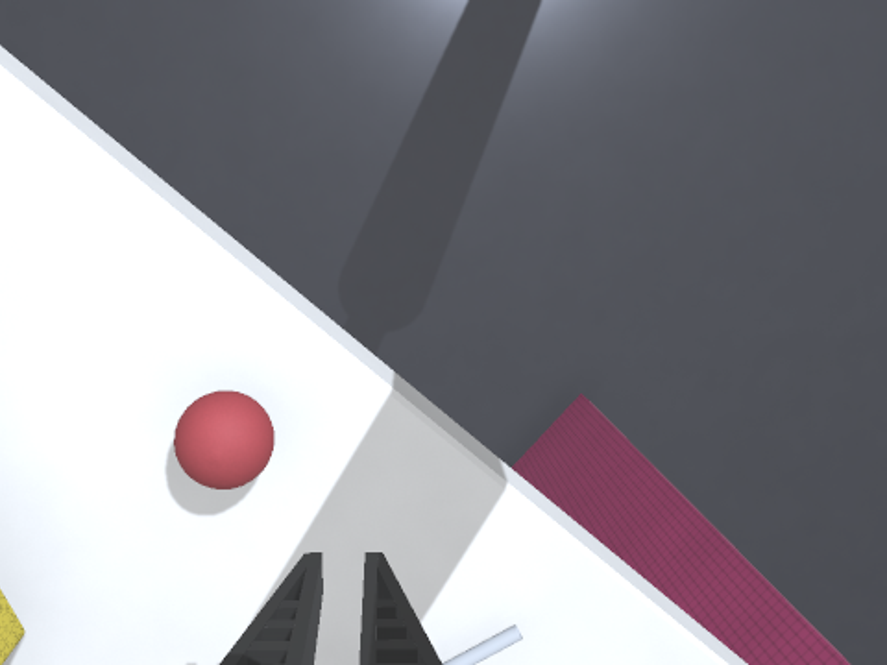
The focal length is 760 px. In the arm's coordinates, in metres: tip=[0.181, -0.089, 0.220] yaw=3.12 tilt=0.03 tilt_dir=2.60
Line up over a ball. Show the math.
Ball: pixel (224, 440)
Going straight down, the gripper lands at: (353, 375)
Offset right in the picture ~ -0.037 m
Offset up in the picture ~ -0.011 m
Picture right, in the arm's axes = (cos(yaw), sin(yaw)) = (cos(3.12), sin(3.12)) = (-1.000, 0.022)
Picture up, in the arm's axes = (-sin(yaw), cos(yaw)) = (-0.022, -1.000)
Move = offset right * picture right + offset up * picture up = -0.037 * (-1.000, 0.022) + (-0.011) * (-0.022, -1.000) = (0.037, 0.010) m
Goal = tip + move = (0.181, -0.089) + (0.037, 0.010) = (0.218, -0.079) m
Distance to move = sqrt(0.037**2 + 0.010**2) = 0.038 m
Lined up before the move (within 0.02 m)? 0.038 >= 0.02, so no
